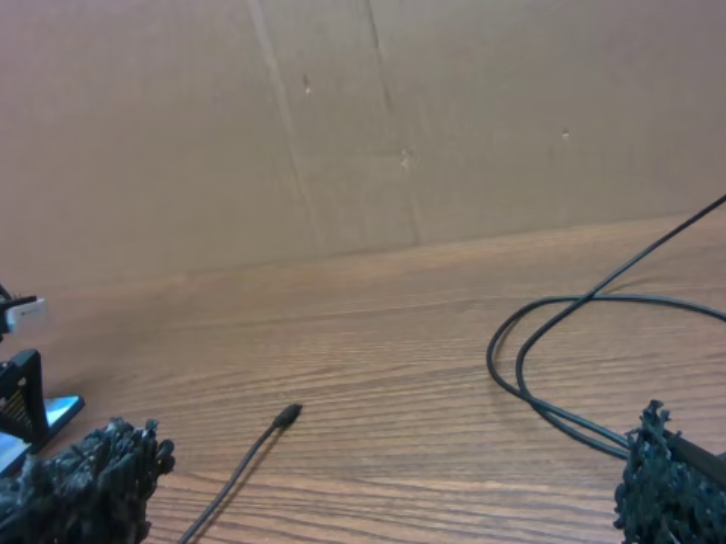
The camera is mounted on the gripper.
1. The spot at (x=312, y=244) vs the spot at (x=620, y=277): is the first one farther from the camera? (Y/N)
Y.
2. Camera-to-spot at (x=298, y=386) range in centimeters? Round it.
44 cm.
3. Please identify which of the spot at (x=375, y=102) and the spot at (x=424, y=387) is nearest the camera.
The spot at (x=424, y=387).
4. Range to the spot at (x=52, y=502) in centimeters? Round it.
7 cm.
